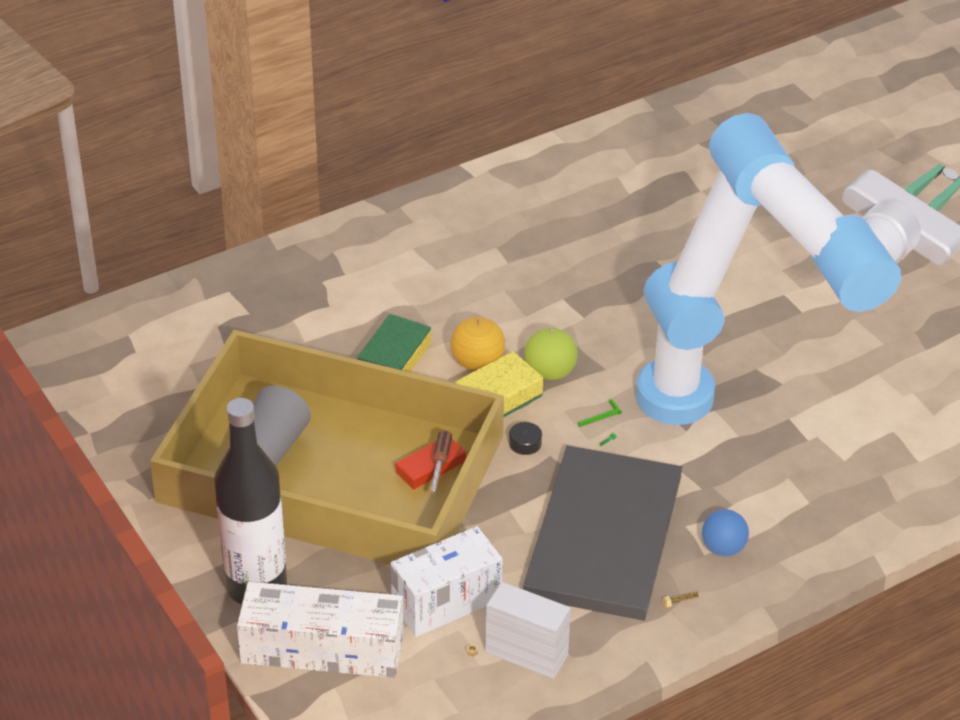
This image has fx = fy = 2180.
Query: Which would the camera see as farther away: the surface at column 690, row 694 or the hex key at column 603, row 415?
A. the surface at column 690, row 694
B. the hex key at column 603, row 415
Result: A.
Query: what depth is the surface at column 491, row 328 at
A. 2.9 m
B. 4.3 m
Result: A.
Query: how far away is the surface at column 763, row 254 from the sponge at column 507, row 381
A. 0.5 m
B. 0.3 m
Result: A.
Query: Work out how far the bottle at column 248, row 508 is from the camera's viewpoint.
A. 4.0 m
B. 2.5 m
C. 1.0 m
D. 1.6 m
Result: B.
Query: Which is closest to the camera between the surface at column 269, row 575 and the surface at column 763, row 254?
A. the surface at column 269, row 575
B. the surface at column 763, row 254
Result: A.
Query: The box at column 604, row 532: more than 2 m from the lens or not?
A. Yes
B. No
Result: A.
